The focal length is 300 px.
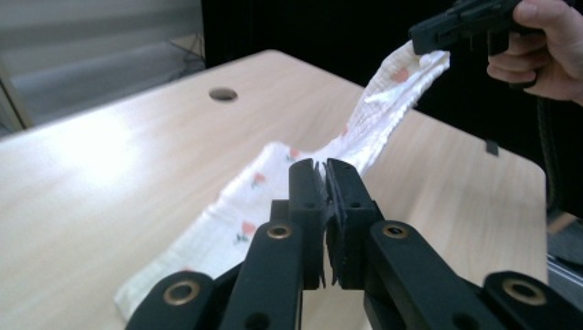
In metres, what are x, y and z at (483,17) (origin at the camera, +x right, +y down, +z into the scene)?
(0.168, -0.130, 0.259)

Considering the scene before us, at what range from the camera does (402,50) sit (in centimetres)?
28.5

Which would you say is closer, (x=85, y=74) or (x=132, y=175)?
(x=132, y=175)

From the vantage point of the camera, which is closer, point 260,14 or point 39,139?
point 39,139

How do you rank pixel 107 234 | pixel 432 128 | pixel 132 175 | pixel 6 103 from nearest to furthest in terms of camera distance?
pixel 107 234 < pixel 132 175 < pixel 432 128 < pixel 6 103

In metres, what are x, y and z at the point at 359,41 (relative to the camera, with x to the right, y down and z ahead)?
(0.253, -0.460, 1.110)

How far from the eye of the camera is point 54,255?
0.266 meters

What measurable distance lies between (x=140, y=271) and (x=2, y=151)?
241mm

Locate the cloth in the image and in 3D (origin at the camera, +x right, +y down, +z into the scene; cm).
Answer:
(248, 202), at (-5.1, 4.4, 34.9)

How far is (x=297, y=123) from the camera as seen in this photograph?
492 mm

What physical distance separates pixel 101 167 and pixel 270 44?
1121 millimetres

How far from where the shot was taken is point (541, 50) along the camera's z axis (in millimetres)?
288

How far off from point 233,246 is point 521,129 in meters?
0.728

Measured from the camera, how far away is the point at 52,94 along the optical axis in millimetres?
1465

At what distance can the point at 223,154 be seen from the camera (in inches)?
15.94

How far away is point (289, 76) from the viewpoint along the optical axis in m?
0.619

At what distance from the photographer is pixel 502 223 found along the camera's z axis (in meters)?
0.393

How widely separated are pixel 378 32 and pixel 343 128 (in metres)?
0.728
